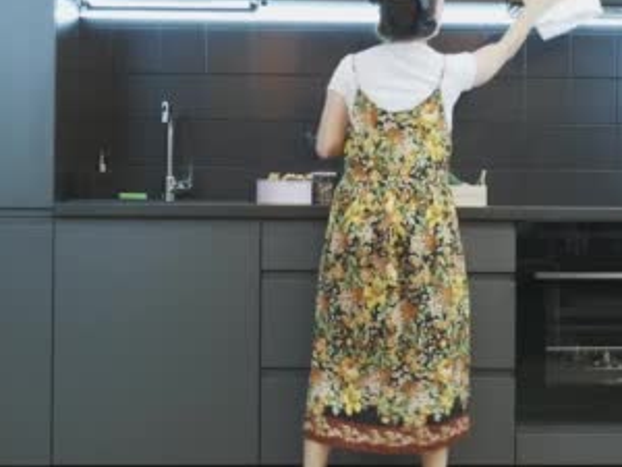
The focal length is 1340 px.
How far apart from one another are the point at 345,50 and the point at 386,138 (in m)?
1.00

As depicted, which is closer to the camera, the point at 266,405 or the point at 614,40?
the point at 266,405

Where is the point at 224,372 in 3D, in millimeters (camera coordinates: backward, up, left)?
(-3758, -387, 240)

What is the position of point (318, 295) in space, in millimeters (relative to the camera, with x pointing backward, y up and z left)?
(-3582, -166, -20)

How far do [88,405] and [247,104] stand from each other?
1209 mm

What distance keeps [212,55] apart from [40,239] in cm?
102

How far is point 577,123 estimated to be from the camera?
4.46 m

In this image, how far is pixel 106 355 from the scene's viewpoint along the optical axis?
12.3 ft

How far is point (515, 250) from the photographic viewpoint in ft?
12.4

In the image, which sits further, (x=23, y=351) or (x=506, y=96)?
(x=506, y=96)

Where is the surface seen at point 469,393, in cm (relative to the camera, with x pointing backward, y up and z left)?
(-374, -45, -44)

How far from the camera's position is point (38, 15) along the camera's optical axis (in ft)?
12.3

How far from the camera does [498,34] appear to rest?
14.5ft

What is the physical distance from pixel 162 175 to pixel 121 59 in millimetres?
406

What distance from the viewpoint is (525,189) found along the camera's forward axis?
175 inches

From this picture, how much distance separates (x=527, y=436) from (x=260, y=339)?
807mm

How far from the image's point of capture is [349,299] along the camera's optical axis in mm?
3492

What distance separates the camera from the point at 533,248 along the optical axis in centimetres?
382

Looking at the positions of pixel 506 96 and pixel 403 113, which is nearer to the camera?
pixel 403 113

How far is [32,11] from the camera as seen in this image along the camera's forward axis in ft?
12.3

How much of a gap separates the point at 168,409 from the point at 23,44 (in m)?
1.09
